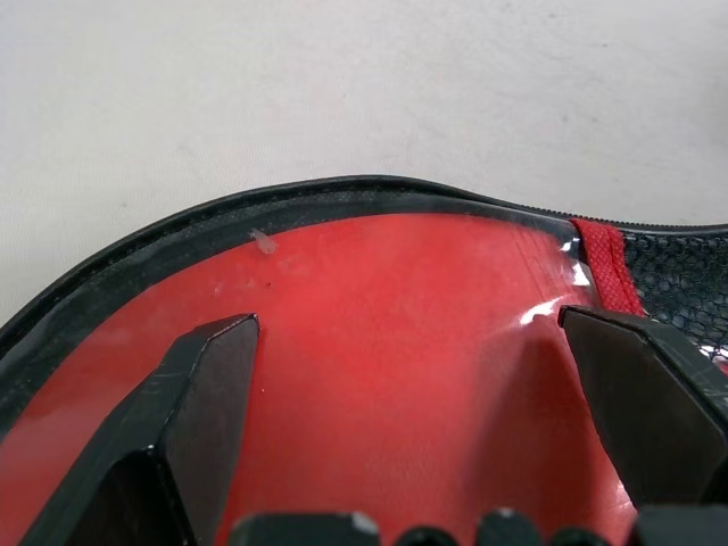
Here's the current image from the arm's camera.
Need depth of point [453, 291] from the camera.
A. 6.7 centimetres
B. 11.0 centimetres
B
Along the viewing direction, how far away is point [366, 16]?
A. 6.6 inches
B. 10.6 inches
A
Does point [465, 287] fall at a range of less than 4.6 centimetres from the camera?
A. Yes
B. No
B
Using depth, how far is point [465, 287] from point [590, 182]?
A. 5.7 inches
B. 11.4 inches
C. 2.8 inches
C
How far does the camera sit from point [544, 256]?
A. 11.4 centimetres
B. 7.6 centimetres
A
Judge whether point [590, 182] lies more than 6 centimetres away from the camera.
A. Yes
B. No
A
